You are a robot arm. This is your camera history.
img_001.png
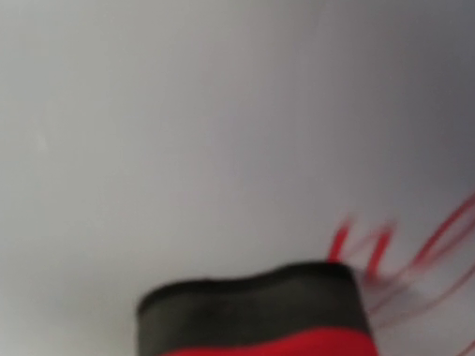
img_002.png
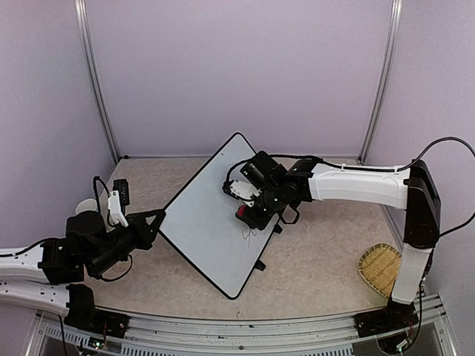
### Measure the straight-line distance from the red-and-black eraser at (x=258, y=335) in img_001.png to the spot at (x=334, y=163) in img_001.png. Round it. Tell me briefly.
Estimated: 1 inch.

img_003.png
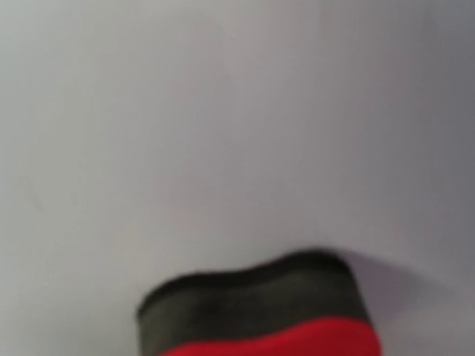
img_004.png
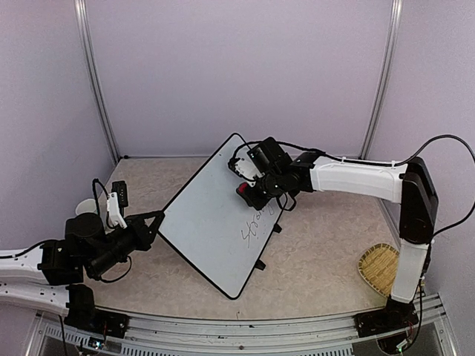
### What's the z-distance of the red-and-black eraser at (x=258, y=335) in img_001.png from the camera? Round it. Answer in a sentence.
I'd estimate 3 inches.

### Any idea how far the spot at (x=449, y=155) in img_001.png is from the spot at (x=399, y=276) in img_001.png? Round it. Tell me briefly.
Roughly 1 inch in a straight line.

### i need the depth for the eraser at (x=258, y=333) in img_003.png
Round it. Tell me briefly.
About 3 inches from the camera.

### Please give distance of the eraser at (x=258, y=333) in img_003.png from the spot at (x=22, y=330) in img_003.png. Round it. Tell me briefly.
Best guess: 2 inches.

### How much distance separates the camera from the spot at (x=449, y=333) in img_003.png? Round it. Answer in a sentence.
I'd say 4 inches.

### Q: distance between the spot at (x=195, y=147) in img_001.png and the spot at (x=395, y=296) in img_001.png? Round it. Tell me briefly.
Looks like 2 inches.

